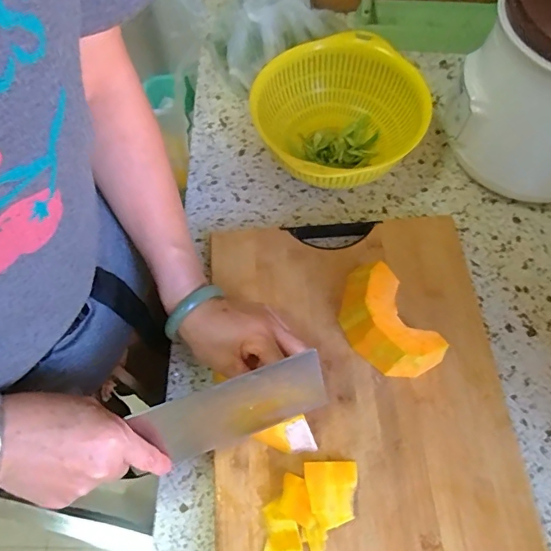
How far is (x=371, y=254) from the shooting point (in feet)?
1.739

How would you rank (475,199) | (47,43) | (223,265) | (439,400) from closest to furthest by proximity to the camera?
(47,43)
(439,400)
(223,265)
(475,199)

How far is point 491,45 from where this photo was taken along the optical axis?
0.492 metres

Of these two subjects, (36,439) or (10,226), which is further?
(36,439)

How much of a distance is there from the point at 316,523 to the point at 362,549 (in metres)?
0.051

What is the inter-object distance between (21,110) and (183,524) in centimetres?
38.5

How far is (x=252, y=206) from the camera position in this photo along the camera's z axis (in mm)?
599

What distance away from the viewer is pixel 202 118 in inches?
26.38

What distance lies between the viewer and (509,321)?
0.521 meters

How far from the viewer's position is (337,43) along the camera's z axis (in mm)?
607

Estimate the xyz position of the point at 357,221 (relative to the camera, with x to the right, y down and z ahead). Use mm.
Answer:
(105, -68, 587)

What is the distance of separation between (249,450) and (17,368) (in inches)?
8.82

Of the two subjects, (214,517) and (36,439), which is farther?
(214,517)

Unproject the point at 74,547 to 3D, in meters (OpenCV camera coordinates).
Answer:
(-0.507, 0.685, 1.107)

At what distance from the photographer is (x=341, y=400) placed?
18.15 inches

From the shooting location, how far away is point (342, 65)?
0.623m

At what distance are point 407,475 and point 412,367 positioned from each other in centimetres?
10.1

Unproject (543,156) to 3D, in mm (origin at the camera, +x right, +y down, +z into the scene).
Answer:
(283, -125, 494)

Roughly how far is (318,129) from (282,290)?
0.258 meters

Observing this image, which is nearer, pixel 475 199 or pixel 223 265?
pixel 223 265

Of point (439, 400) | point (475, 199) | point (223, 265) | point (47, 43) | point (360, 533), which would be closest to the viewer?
point (47, 43)

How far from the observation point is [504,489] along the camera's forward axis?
41.7cm

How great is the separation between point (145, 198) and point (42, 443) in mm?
213
